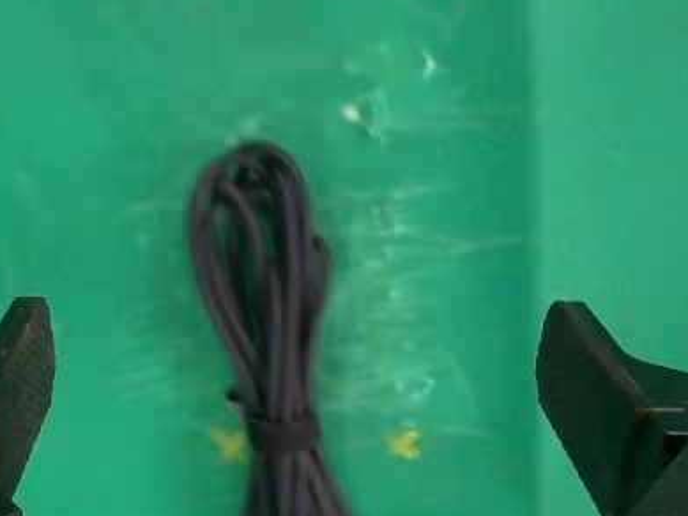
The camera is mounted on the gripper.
Prompt: Depth to point [179, 142], please.
Response: Approx. 9.8 in

Prompt: How far off is point [209, 488] from point [271, 105]?
Response: Approx. 5.6 in

Prompt: Roughly how far is point [503, 393] from point [183, 25] in the actual scene?
Response: Approx. 6.3 in

Prompt: What margin of depth does point [209, 488] have over point [183, 25]?
Response: Approx. 1.7 in

